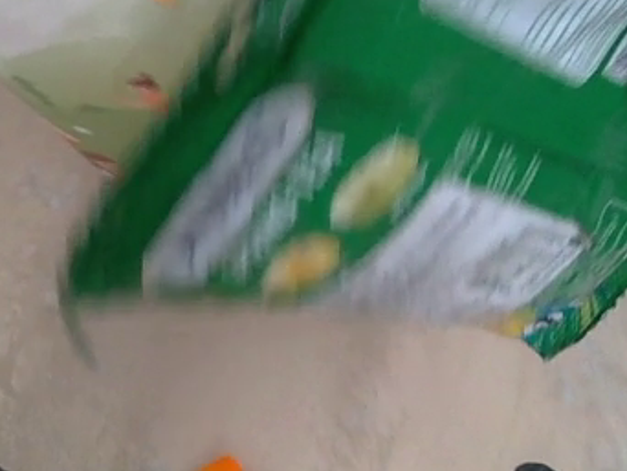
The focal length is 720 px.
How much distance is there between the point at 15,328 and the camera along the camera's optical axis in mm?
468

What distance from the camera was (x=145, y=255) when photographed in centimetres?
12.3

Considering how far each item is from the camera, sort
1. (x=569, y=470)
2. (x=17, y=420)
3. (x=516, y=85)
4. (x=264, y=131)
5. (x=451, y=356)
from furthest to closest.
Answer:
(x=17, y=420)
(x=451, y=356)
(x=569, y=470)
(x=516, y=85)
(x=264, y=131)

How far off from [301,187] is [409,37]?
2.9 centimetres

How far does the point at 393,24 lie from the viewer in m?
0.105

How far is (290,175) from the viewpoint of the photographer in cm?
11.6

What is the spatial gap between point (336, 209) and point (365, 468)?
278 millimetres

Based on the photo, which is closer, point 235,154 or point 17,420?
point 235,154

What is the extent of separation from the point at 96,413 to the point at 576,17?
0.377 metres

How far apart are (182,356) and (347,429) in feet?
0.364

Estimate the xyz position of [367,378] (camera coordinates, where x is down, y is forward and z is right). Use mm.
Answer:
(78, 391, 29)

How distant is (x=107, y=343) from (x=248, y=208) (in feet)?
1.165

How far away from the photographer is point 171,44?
27.6cm

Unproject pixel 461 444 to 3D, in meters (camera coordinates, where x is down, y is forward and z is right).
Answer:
(0.106, 0.366, 0.074)

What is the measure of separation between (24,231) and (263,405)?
22.6 centimetres

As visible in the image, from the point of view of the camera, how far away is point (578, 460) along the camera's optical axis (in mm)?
349

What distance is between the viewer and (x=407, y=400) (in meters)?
0.381

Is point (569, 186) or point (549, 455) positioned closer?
point (569, 186)

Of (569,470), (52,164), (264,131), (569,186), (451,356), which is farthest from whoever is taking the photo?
(52,164)

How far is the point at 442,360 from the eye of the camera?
38.5 cm

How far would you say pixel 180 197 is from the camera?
0.116 meters

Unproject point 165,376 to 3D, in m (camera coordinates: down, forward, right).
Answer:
(0.085, 0.424, -0.089)
